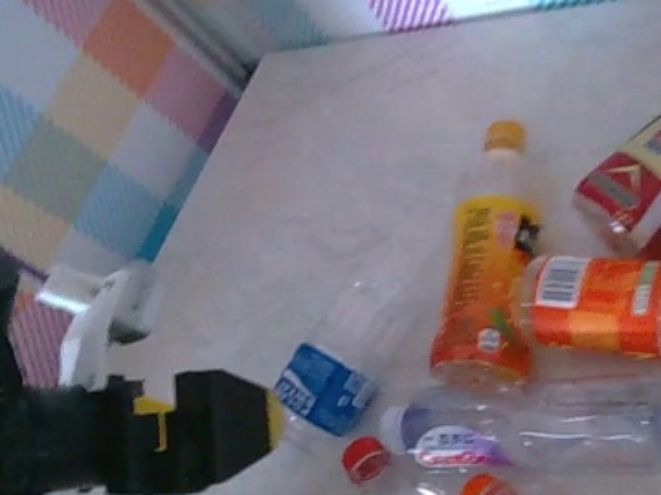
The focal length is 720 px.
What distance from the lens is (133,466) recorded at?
36.6cm

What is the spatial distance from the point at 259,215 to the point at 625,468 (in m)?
0.47

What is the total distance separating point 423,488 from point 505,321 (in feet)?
0.42

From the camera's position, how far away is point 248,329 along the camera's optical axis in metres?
0.67

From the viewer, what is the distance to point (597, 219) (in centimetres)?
43.4

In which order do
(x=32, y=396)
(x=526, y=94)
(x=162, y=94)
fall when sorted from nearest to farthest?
(x=32, y=396) < (x=526, y=94) < (x=162, y=94)

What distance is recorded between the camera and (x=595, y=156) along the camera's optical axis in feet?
1.73

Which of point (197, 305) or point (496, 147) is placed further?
point (197, 305)

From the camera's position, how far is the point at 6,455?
13.65 inches

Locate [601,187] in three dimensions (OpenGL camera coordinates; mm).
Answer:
(163, 36, -426)

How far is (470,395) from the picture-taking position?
0.43 m

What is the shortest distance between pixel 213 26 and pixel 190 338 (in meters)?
0.41

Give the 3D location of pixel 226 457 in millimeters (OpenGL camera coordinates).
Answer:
(-54, -110, -373)

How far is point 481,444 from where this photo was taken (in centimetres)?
40.4

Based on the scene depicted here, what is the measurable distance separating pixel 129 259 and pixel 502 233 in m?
0.55

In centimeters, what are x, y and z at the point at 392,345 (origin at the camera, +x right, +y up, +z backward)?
(4.8, -7.6, -55.2)

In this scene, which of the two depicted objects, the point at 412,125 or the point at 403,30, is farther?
the point at 403,30

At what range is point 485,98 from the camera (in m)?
0.63

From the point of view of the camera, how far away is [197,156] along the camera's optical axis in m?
0.95

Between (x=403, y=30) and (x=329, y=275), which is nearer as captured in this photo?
(x=329, y=275)

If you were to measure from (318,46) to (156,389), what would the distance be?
425 mm

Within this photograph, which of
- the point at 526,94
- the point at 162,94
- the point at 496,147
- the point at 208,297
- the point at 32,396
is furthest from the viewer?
the point at 162,94

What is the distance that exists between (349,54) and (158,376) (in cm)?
39.6
